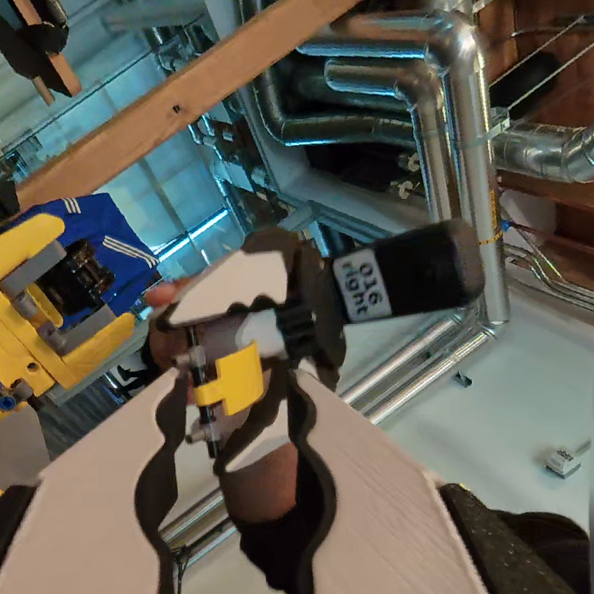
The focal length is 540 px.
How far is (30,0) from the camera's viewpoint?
4.330ft

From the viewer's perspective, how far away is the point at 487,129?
8.814 ft

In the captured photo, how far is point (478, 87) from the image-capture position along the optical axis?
8.495ft

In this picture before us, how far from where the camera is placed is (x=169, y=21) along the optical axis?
477.2 cm

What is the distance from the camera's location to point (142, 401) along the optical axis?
112 mm

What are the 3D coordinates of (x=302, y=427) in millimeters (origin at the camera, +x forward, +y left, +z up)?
(114, -1, -29)

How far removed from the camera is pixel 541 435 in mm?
2862

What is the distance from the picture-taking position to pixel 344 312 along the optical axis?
1.143 feet

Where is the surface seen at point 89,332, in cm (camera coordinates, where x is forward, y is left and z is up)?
(24.1, 9.5, -1.8)

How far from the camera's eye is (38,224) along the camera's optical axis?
0.23 m

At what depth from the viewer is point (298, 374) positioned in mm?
138

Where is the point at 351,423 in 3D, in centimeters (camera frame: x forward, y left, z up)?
(11.0, -1.1, -2.7)
